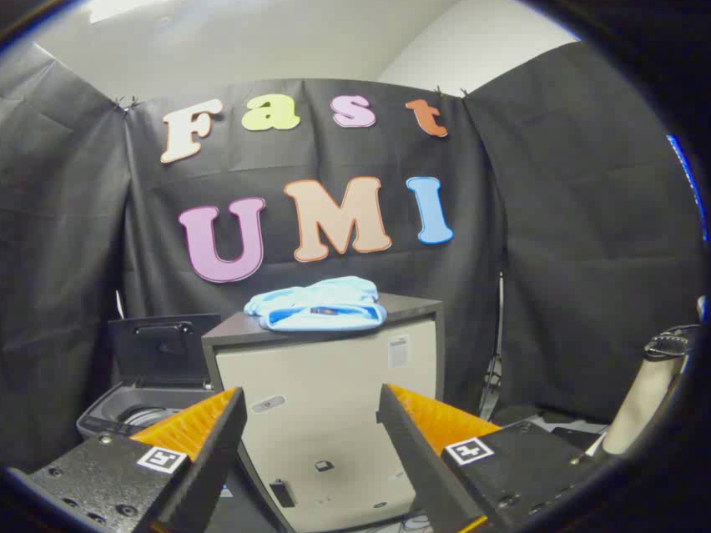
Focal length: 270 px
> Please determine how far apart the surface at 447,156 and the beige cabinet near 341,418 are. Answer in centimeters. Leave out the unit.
112.8
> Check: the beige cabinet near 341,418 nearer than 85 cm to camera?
yes
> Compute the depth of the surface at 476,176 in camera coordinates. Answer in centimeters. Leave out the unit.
105.6
